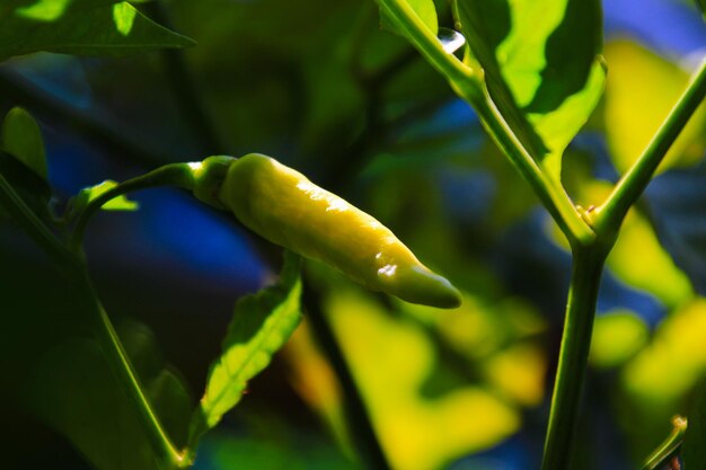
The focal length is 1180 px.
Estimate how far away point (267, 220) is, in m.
0.163
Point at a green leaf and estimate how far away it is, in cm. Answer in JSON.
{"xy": [250, 343], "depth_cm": 18.5}
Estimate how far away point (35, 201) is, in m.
0.175
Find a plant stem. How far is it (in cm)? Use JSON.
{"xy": [130, 186], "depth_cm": 16.9}
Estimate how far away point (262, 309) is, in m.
0.187
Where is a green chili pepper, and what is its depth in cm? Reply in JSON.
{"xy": [328, 230], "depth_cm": 15.5}
